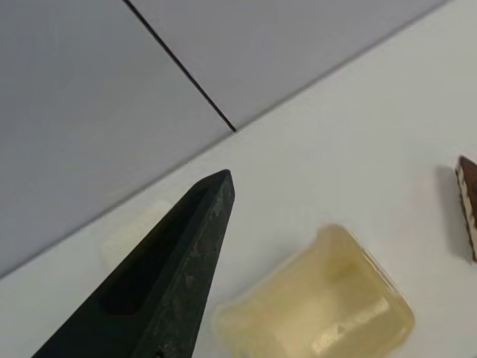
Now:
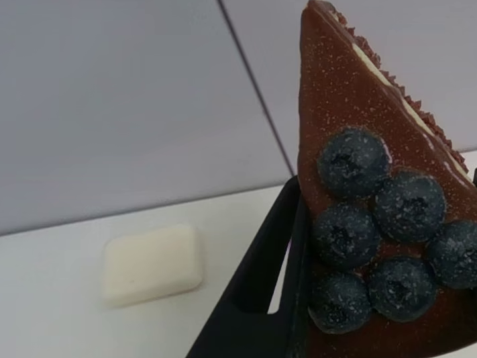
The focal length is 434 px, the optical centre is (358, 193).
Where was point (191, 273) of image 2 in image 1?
hidden
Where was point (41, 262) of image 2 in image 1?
[66, 286]
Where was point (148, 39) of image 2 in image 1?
[106, 51]
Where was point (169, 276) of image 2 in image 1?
hidden
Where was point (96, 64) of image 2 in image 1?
[68, 88]
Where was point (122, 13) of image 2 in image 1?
[81, 36]
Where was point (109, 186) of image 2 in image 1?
[100, 197]
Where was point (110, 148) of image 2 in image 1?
[95, 160]
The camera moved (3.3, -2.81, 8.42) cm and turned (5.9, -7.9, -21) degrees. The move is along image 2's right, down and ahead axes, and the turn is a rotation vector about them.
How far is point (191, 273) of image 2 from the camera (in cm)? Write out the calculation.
In image 1: hidden, so can't triangulate
Estimated depth: about 38.9 cm
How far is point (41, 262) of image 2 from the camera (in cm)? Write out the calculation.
In image 1: (66, 286)
Lens distortion: small
Corrected for the turn = (66, 286) rotated by (-5.9, 7.9, 21) degrees = (121, 229)
Disparity in x = 121 - 41 = 80 px
Pixels from centre = 121 - 358 = -237 px
Depth = (focal length * move right - pixels from centre * move ahead) / disparity = (434 * 3.3 - (-237) * 8.42) / 80 = (1432.2 - (-1995.54)) / 80 = 3427.74 / 80 = 42.8 cm
